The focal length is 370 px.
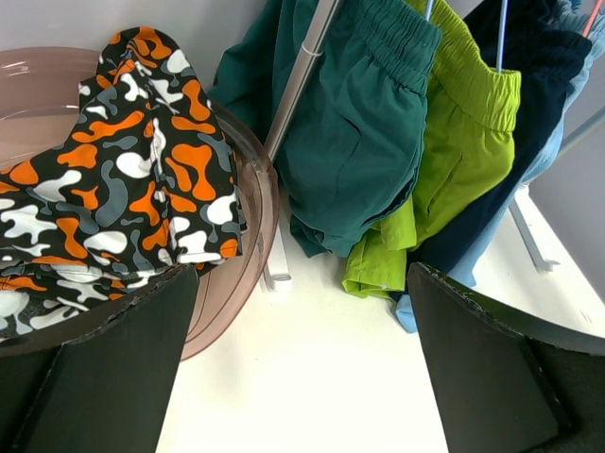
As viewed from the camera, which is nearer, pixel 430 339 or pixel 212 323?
pixel 430 339

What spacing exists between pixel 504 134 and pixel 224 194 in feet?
0.97

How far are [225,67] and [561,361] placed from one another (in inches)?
24.14

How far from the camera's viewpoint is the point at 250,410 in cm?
43.8

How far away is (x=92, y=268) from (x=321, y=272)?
30.3cm

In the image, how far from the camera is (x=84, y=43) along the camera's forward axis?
472 mm

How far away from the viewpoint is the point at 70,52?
0.47 m

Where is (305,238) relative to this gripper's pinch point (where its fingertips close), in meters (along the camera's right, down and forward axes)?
(0.002, -0.004, 0.406)

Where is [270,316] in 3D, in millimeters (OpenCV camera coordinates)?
(-47, 118, 499)

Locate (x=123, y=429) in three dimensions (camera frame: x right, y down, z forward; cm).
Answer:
(-4.5, 5.0, 9.0)

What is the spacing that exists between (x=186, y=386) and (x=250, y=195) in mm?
242

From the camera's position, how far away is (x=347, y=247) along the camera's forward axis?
0.47 meters

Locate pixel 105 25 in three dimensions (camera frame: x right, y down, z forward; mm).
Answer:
(-253, -259, 462)

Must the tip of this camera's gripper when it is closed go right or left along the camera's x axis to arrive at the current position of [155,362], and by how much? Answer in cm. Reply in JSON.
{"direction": "left", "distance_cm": 4.3}

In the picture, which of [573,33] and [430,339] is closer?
[430,339]

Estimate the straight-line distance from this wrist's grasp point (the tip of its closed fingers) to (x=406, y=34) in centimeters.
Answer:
23.6

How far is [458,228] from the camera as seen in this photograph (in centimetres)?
43.7

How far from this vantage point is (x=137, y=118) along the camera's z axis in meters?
0.41

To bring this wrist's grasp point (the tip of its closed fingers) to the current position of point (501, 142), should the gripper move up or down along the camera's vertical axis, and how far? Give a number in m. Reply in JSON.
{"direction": "up", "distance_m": 0.092}

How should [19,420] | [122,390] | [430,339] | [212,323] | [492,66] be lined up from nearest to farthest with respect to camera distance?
[19,420], [122,390], [430,339], [492,66], [212,323]

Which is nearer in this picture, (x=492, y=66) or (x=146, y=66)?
(x=492, y=66)

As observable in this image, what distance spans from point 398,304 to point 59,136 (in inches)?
21.33

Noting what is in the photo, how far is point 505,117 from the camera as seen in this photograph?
12.01 inches

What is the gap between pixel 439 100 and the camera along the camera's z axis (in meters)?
0.36

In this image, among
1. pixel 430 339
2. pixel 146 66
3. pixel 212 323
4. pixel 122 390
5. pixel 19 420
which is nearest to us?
pixel 19 420

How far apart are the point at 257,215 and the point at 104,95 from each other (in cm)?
21.3

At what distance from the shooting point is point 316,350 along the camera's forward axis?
495 millimetres
